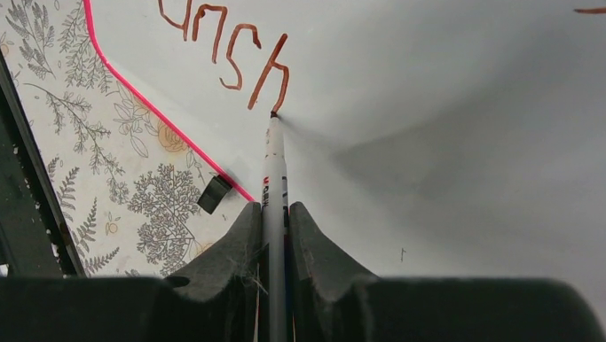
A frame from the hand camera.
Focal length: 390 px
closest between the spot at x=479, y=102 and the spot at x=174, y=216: the spot at x=479, y=102
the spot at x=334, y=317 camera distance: 0.04 m
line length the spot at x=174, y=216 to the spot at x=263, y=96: 0.15 m
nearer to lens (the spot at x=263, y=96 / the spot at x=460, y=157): the spot at x=460, y=157
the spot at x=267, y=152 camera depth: 0.16 m
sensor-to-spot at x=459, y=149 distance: 0.14 m
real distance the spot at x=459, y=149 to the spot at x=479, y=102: 0.02 m
